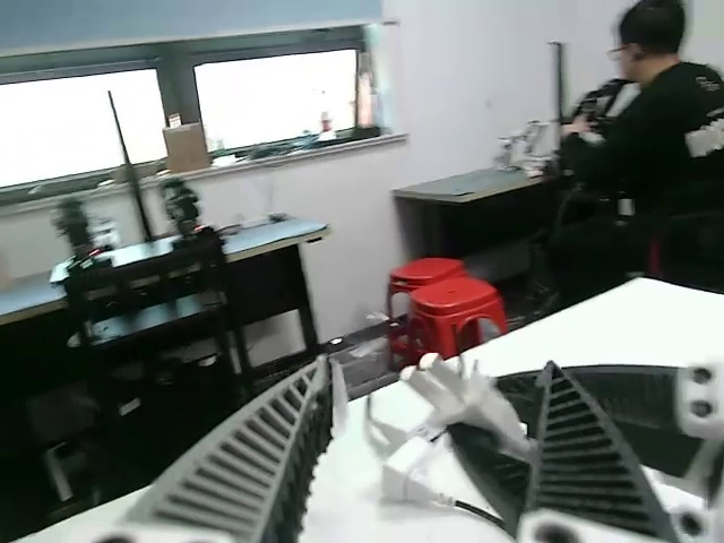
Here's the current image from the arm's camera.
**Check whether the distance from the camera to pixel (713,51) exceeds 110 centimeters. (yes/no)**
yes

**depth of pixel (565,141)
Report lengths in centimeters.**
around 207.6 centimeters

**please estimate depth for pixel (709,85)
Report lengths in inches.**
around 58.6 inches

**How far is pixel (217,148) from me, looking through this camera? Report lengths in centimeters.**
around 216.6 centimeters

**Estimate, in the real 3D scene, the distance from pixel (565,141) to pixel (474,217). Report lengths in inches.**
around 20.5 inches

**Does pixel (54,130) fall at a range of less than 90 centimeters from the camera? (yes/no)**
no

